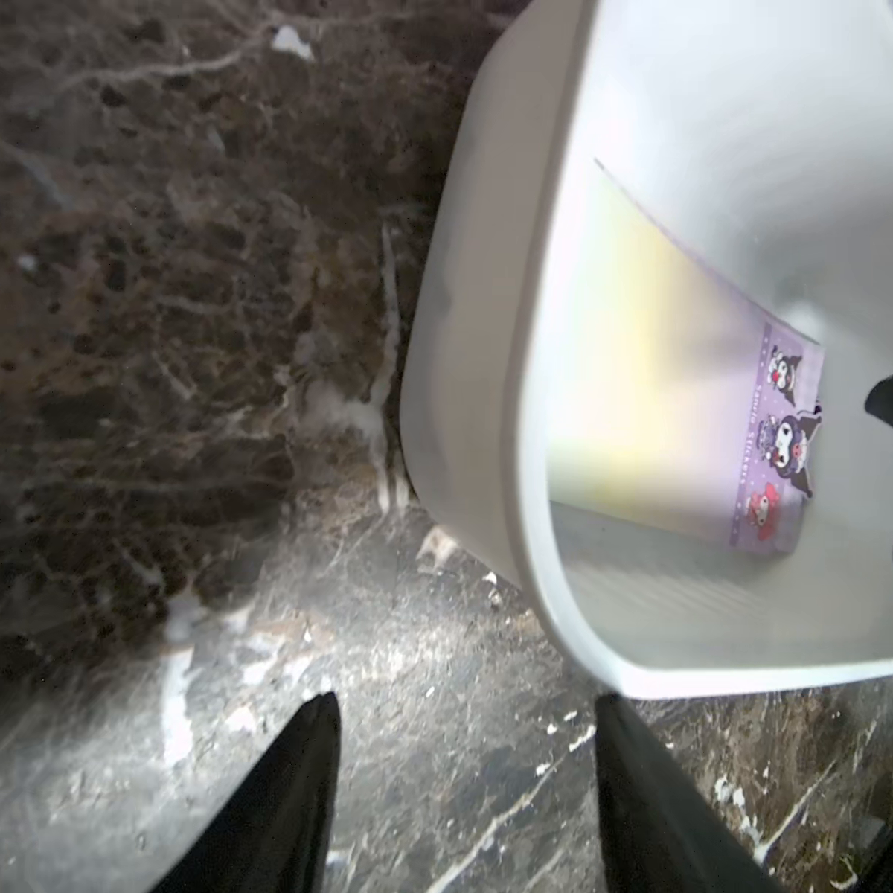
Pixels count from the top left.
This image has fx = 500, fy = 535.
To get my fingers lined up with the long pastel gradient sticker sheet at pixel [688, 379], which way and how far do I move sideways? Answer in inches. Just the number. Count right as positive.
3.6
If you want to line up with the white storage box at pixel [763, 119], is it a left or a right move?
right
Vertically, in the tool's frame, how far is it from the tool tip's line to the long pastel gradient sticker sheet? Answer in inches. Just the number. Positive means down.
-0.7
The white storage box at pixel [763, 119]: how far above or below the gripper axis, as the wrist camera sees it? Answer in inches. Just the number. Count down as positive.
-3.9
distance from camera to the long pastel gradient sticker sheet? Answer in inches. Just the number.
7.7
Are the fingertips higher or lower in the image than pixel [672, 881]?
higher
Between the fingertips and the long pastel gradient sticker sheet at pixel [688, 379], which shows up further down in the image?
the fingertips
